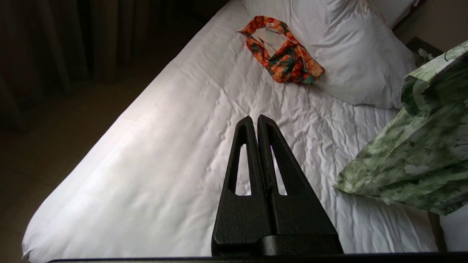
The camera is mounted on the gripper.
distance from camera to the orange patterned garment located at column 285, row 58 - 105.3 cm
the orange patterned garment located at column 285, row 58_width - 20.2 cm
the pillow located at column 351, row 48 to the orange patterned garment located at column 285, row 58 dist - 30.9 cm
